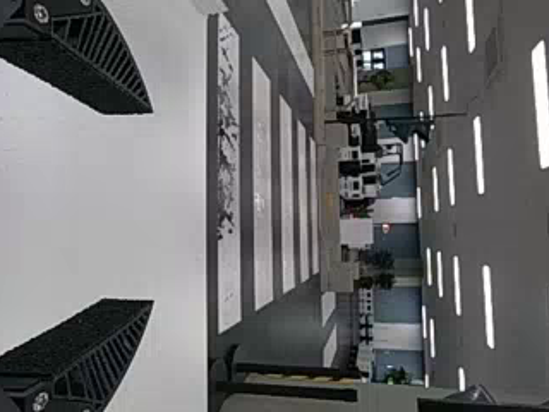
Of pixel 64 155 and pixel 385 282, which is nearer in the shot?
pixel 64 155

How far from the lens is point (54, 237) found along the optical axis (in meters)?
0.360

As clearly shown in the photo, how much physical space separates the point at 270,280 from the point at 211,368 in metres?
1.404

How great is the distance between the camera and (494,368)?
548.7 cm

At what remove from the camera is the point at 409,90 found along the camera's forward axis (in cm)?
1277.7

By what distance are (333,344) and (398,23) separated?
439.51 inches

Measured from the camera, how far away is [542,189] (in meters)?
3.688

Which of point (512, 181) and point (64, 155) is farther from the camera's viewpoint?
point (512, 181)

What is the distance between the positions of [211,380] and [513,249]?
4.145 metres

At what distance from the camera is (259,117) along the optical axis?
346.6cm

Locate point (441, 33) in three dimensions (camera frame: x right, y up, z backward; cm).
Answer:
(384.1, 396.6, -839.1)

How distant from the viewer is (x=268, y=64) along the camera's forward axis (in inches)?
150.92

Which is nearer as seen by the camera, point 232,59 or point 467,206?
point 232,59

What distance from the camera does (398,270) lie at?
13475mm

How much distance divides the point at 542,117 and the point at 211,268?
351.1 cm

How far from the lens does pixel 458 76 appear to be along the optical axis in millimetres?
7111

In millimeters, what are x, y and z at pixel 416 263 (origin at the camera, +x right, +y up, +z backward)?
(5116, -2079, -13334)

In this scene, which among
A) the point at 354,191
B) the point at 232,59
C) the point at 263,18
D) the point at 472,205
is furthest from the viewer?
the point at 354,191

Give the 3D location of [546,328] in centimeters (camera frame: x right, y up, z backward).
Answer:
(277.8, -125.5, -371.0)

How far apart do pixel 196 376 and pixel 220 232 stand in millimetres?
1953

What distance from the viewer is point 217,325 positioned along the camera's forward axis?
7.989 ft

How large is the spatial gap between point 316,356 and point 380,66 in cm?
1088.2

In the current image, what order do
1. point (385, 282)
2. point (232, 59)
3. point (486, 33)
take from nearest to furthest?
point (232, 59) < point (486, 33) < point (385, 282)
